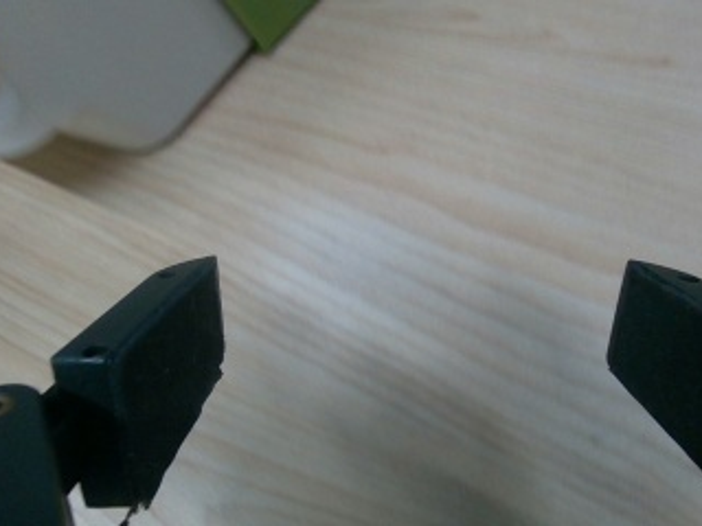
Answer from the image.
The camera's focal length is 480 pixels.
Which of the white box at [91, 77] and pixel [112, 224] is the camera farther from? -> pixel [112, 224]
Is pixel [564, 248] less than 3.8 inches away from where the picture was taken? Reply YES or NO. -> NO
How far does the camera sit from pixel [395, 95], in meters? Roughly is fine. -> 0.20 meters
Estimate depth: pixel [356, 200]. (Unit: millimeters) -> 169 millimeters
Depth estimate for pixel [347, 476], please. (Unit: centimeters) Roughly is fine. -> 12 centimeters
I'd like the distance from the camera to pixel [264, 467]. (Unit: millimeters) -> 127 millimeters
